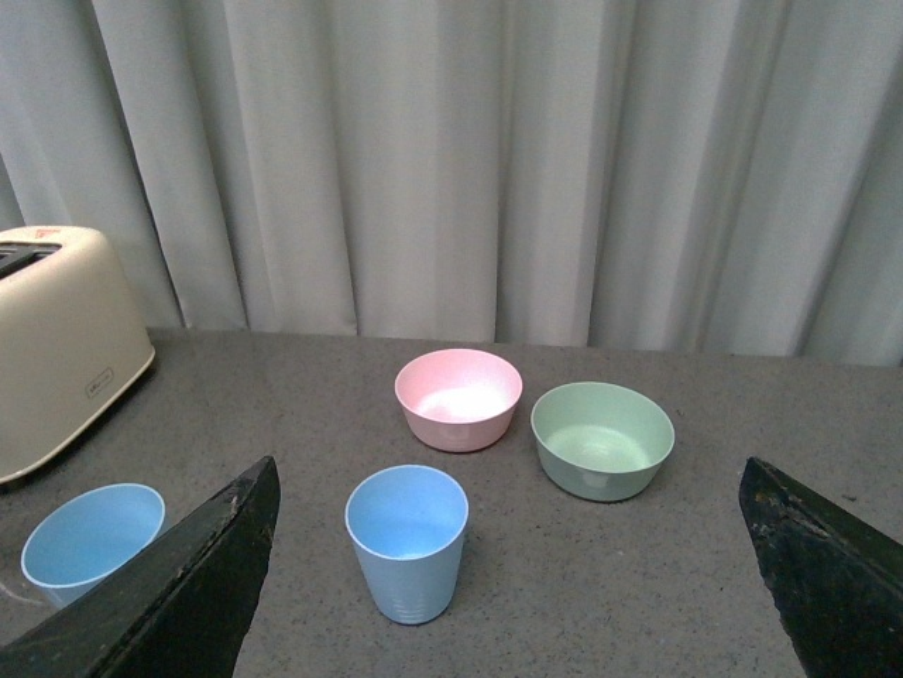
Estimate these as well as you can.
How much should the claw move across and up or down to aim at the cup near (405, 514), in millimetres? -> left 42, then down 234
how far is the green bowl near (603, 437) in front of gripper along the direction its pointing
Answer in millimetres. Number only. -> 337
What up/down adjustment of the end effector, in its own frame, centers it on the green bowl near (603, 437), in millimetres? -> down 267
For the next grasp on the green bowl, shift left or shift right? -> right
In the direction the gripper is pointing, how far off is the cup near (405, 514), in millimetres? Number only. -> 209
